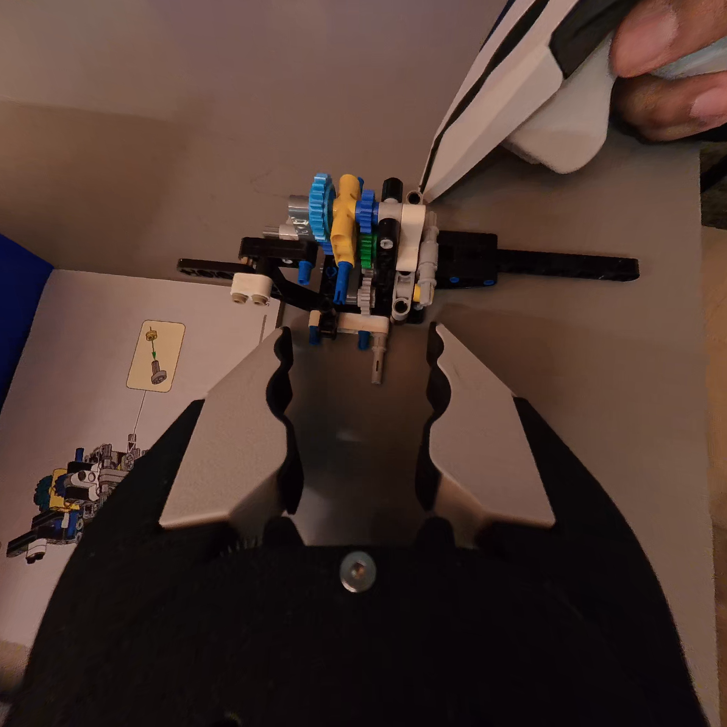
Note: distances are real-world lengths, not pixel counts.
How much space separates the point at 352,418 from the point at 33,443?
0.15 metres

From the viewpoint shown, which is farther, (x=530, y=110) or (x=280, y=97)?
(x=280, y=97)

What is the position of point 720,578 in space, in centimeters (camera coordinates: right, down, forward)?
(15.1, 9.1, 12.9)

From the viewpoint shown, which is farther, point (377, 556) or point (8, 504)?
point (8, 504)

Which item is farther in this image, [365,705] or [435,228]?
[435,228]

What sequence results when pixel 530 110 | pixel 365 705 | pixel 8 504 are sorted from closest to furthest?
pixel 365 705
pixel 530 110
pixel 8 504

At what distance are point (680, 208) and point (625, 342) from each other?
82 millimetres

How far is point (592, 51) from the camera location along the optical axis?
104 millimetres

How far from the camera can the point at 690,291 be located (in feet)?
0.49

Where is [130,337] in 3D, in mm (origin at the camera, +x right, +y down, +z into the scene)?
(-118, -13, 155)

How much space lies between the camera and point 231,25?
20.0 cm

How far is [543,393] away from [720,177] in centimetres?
74.3

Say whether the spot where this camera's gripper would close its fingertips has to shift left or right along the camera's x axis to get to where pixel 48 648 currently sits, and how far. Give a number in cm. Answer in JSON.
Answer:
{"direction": "left", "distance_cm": 4.6}

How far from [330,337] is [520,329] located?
3.67 inches

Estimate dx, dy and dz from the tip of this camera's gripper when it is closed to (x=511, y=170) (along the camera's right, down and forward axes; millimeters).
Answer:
(82, -92, 16)

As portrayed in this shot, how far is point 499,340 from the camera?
150 millimetres

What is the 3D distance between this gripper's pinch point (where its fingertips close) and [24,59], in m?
0.29

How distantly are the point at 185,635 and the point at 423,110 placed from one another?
0.24m

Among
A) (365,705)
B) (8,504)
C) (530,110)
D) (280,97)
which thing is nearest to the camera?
(365,705)

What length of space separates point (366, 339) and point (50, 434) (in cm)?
15.9

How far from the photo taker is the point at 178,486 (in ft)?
0.22

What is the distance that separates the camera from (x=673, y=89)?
0.443 ft

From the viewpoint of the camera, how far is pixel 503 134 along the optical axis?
125 mm

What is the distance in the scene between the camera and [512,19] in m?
0.13

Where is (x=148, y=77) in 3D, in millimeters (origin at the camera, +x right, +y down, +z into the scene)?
(-136, -181, 193)

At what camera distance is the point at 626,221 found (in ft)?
0.52

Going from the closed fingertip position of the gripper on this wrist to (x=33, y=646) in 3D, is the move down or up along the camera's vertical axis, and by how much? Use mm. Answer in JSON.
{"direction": "down", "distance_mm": 56}
